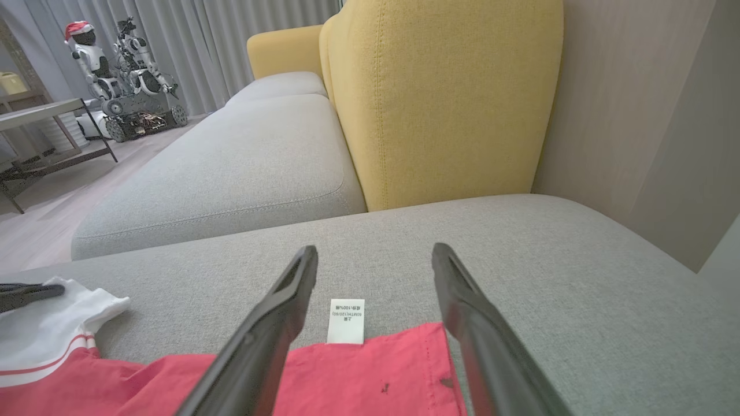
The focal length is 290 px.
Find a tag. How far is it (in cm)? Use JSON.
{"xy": [346, 320], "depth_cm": 22.4}
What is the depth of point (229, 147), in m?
0.693
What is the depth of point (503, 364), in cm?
6.3
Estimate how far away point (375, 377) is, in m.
0.180
